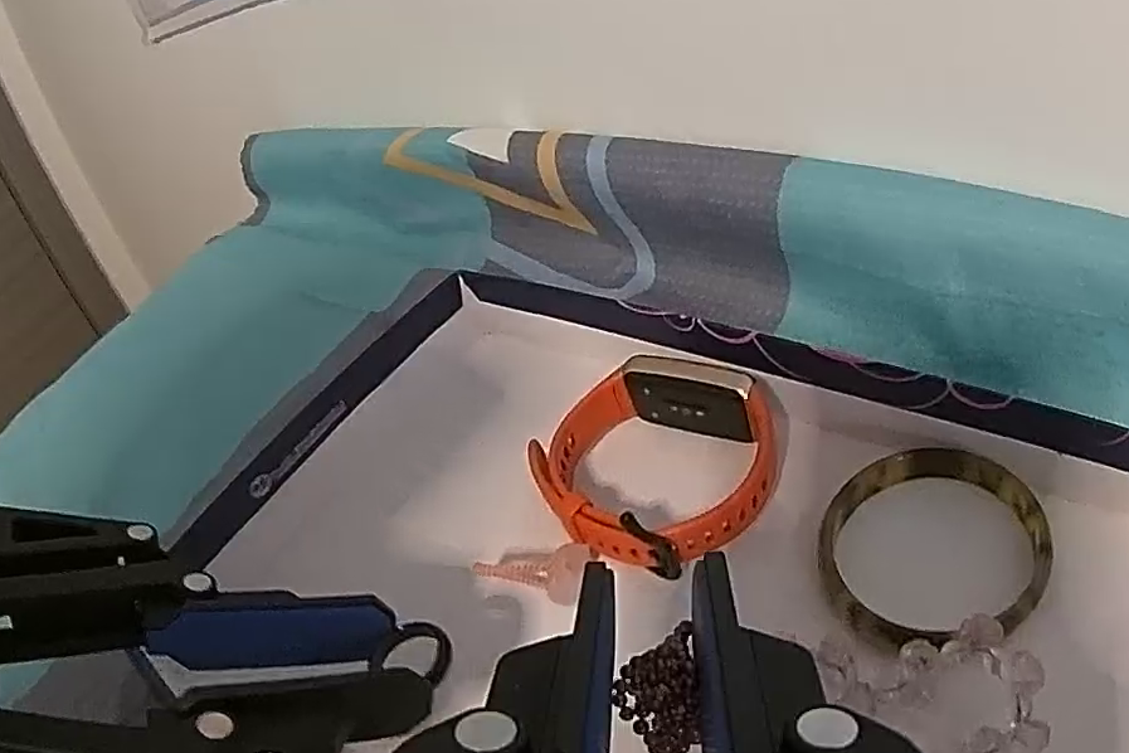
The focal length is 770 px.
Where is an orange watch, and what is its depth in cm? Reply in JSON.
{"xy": [709, 401], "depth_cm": 22.6}
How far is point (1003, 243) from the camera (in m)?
0.227
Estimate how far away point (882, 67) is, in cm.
23.2
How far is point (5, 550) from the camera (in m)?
0.135
